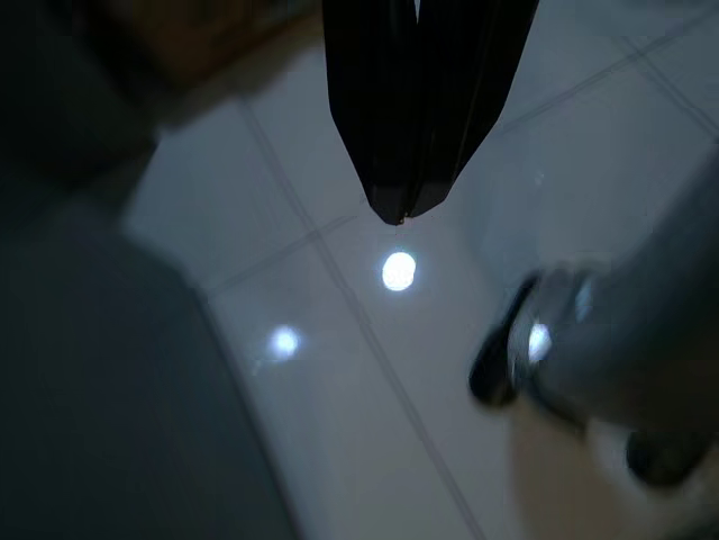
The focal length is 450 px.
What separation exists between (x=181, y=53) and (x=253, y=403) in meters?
0.616

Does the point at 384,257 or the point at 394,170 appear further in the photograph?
the point at 384,257

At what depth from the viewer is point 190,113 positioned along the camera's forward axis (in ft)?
2.819

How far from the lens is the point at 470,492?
1.870 ft

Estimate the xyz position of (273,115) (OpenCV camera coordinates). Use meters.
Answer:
(-0.159, -0.299, 0.818)

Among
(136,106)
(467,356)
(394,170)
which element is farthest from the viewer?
(136,106)

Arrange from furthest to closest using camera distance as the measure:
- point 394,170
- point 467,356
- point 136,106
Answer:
point 136,106
point 467,356
point 394,170

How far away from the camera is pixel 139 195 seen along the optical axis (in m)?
0.824

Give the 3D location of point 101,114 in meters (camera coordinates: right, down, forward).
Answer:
(-0.442, -0.280, 0.755)

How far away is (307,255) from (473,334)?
282 millimetres

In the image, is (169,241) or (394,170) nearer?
(394,170)

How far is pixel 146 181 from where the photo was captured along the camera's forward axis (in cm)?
83.1

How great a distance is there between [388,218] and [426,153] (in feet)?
0.064

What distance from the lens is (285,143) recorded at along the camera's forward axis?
792 millimetres

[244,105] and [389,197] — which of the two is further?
[244,105]

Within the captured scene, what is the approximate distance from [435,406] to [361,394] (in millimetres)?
105

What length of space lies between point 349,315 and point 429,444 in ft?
0.696

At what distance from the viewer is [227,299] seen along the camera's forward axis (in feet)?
2.339

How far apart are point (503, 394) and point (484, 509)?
5.75 inches

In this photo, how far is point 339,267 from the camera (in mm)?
695

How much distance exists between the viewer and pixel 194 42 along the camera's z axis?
777 millimetres

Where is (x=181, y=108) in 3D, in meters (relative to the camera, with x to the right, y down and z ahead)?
(-0.350, -0.331, 0.867)

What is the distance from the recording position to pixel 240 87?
0.857m
